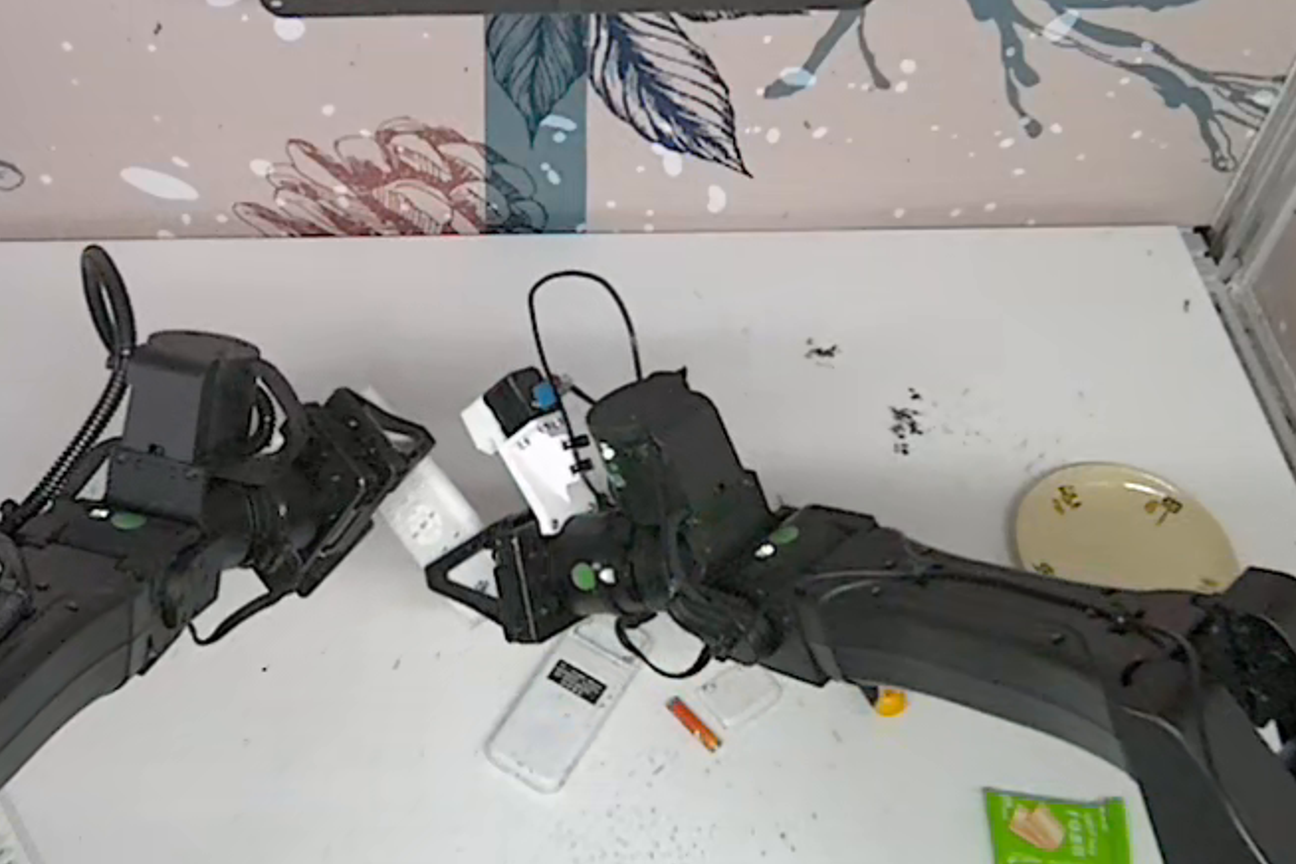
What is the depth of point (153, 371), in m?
0.693
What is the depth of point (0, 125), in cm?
117.0
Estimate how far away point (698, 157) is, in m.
1.215
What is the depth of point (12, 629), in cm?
57.5
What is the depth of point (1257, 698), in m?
0.542
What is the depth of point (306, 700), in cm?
96.1
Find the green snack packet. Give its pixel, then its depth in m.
(1075, 837), 0.884 m
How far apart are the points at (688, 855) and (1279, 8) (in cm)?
77.4
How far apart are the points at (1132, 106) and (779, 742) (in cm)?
61.0
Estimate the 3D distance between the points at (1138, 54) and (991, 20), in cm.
12.7
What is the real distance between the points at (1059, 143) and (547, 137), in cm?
42.5
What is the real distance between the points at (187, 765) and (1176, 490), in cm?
72.4
